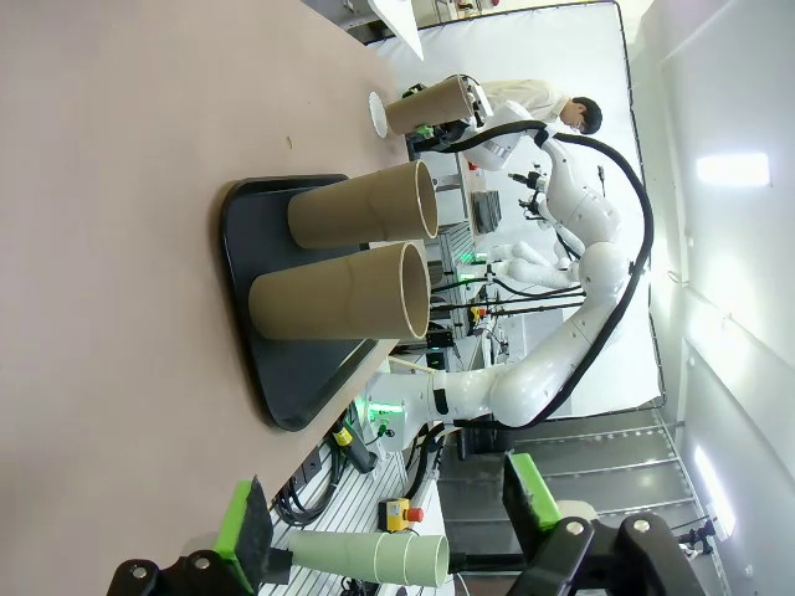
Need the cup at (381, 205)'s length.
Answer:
~0.168 meters
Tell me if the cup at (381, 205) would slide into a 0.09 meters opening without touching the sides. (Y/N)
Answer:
Y
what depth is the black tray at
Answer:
~0.487 meters
